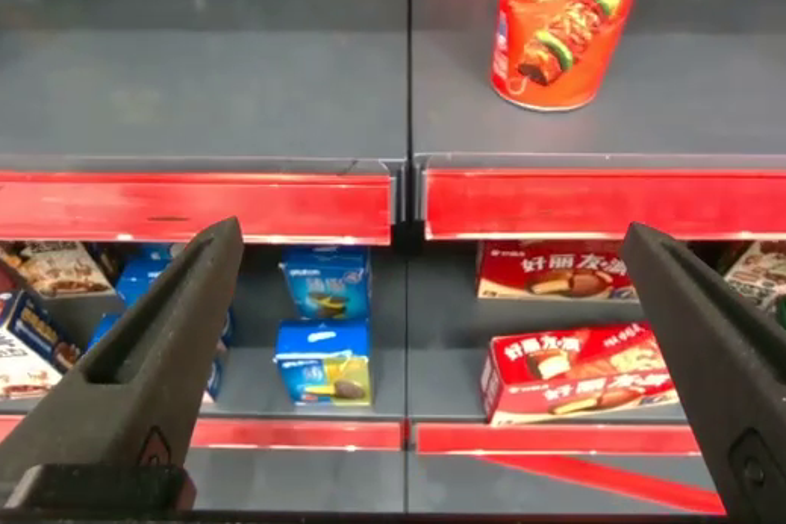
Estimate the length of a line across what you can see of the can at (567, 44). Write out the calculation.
Actual size ≈ 6.7 cm
Opposite edges: (494, 44), (617, 44)
Size in the image = 617 - 494 = 123 px
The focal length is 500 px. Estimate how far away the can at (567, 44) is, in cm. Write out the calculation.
Depth = focal length * actual size / size in the image = 500 * 6.7 / 123 = 27.2 cm
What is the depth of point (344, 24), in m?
0.366
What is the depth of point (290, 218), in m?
0.282
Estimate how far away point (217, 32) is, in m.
0.365
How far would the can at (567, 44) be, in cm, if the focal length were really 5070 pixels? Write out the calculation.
Depth = focal length * actual size / size in the image = 5070 * 6.7 / 123 = 276.2 cm
